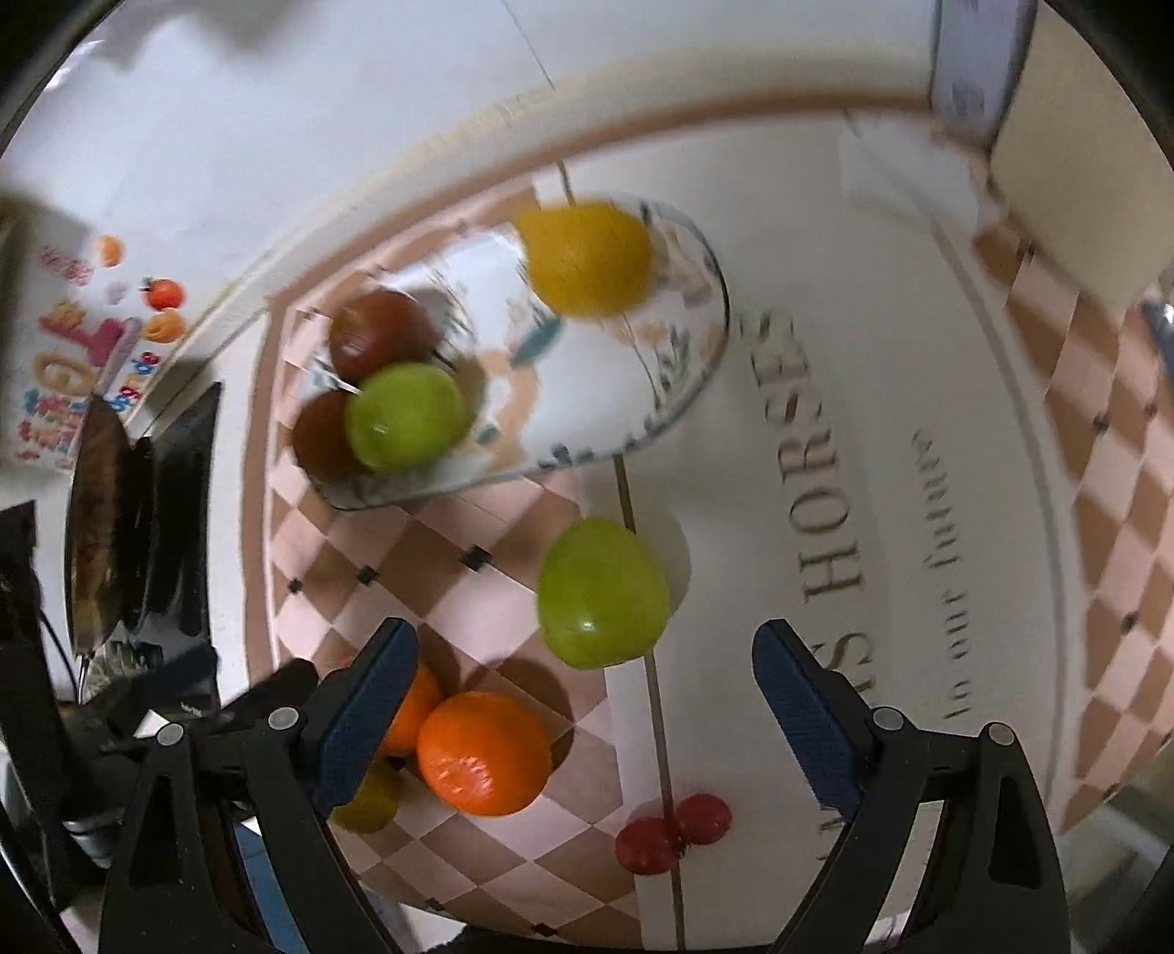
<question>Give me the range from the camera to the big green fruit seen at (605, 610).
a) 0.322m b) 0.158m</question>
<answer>b) 0.158m</answer>
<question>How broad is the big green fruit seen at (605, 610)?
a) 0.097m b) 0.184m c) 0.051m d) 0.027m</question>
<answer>c) 0.051m</answer>
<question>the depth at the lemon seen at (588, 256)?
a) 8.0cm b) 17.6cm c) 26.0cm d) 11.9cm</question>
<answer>b) 17.6cm</answer>
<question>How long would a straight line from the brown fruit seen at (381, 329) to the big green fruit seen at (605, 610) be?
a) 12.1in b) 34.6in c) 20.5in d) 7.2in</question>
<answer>d) 7.2in</answer>
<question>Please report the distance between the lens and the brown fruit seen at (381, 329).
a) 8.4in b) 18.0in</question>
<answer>a) 8.4in</answer>
